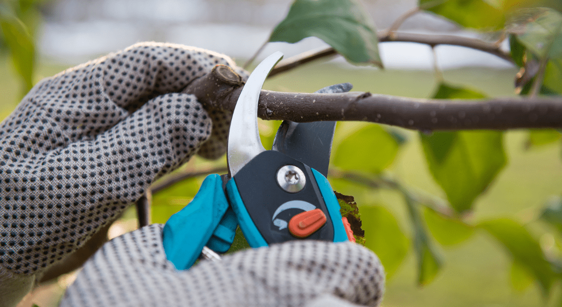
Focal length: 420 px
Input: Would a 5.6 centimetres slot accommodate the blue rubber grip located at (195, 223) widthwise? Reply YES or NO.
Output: YES
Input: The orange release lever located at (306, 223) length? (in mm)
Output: 17 millimetres
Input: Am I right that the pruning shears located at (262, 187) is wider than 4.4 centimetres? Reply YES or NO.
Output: YES
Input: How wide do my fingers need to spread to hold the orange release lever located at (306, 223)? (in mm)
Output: 10 millimetres
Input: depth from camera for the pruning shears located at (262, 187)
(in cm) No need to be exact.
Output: 19 centimetres
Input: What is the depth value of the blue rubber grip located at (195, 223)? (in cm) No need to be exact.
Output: 18 centimetres
